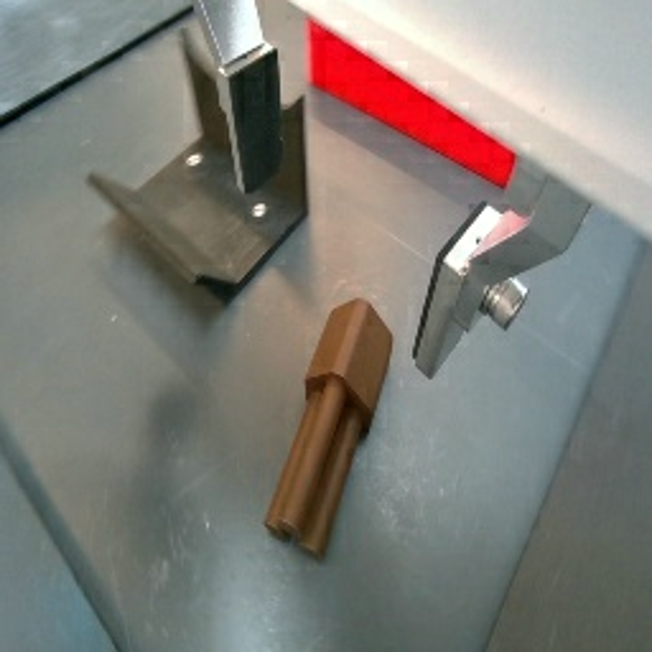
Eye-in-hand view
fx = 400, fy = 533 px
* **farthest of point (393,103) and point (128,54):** Point (128,54)
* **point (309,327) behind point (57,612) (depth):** 90 millimetres
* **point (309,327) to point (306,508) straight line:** 103 millimetres
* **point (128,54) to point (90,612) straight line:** 421 millimetres
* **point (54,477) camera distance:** 221 millimetres
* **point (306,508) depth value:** 182 millimetres
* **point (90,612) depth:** 180 millimetres
